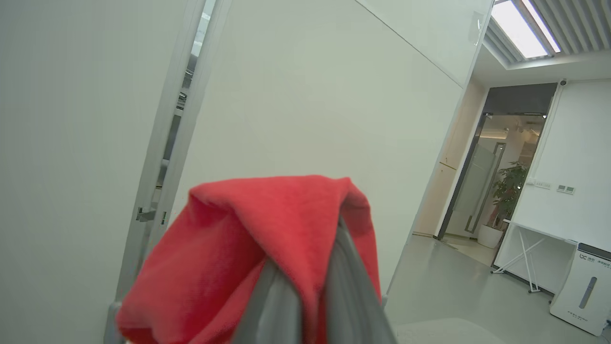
Hey, which is nearer the camera, pixel (452, 177) or pixel (98, 244)? -> pixel (98, 244)
Hey, which is nearer the camera, pixel (96, 200) or pixel (382, 244)? -> pixel (96, 200)
Hey, which is nearer the camera, pixel (405, 147) or pixel (289, 166)? -> pixel (289, 166)
What's the camera depth reading for pixel (276, 70)? -> 63.8 centimetres
